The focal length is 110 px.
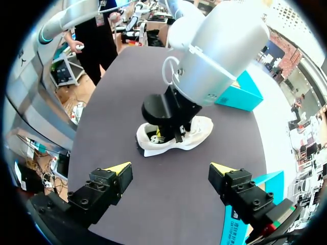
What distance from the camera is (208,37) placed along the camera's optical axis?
0.098m

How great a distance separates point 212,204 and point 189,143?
25.9 cm

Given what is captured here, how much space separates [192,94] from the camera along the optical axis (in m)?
0.163

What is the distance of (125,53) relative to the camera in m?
0.642

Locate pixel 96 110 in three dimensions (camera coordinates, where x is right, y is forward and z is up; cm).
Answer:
(-33.8, 39.9, 7.0)

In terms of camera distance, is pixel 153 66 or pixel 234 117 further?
pixel 153 66

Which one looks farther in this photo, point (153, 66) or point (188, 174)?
point (153, 66)

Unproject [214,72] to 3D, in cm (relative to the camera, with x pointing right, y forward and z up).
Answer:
(5.9, 12.5, 7.2)

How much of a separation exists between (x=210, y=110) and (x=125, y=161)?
1.425 feet

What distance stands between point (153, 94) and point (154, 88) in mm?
299

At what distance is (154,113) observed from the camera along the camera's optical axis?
8.11 inches

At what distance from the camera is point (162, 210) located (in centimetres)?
27.8

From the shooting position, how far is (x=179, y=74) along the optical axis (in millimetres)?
159

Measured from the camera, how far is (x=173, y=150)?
1.252 ft

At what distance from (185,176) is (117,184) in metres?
0.316

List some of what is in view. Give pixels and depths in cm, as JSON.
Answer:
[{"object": "shoe", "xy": [197, 136], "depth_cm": 34.9}]

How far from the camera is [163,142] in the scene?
34.2cm

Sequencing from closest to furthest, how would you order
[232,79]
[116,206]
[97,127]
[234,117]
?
1. [232,79]
2. [116,206]
3. [97,127]
4. [234,117]
